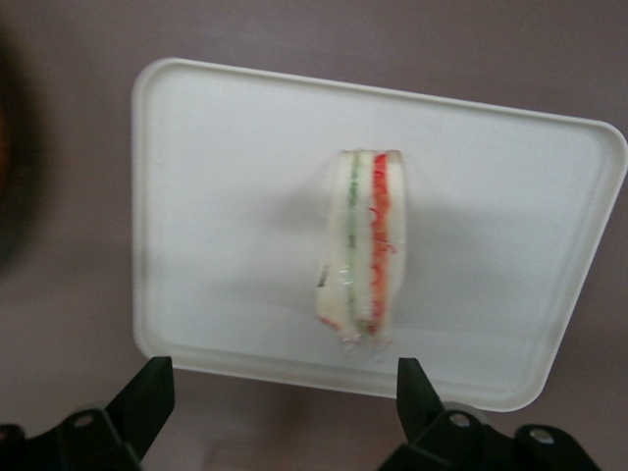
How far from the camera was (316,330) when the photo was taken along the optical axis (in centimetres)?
35.0

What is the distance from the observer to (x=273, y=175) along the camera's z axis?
30.9 cm

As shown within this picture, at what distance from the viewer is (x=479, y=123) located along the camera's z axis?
0.291m

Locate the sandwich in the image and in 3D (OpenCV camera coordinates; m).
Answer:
[362, 252], at (0.030, 0.008, 0.254)

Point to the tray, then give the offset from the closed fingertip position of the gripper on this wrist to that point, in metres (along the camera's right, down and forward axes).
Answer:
[226,177], offset (-0.062, -0.104, 0.148)

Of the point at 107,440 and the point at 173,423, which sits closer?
the point at 107,440

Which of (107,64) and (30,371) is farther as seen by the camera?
(30,371)

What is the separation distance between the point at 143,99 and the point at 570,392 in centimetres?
46.0

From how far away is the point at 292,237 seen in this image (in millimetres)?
324

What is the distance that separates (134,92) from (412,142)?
8.66 inches

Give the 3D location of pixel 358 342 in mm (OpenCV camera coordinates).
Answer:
(27, 67, 248)

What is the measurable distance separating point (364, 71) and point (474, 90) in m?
0.084

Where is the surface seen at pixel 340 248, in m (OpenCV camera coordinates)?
(0.016, 0.006, 0.258)

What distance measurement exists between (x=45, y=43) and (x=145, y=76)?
78 mm

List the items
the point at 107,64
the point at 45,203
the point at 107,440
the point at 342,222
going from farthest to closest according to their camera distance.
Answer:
the point at 45,203 → the point at 107,64 → the point at 342,222 → the point at 107,440

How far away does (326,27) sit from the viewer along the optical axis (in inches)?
10.89

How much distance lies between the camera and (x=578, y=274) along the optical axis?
0.324 metres

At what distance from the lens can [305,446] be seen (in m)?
0.393

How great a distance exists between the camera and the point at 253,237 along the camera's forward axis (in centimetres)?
32.6
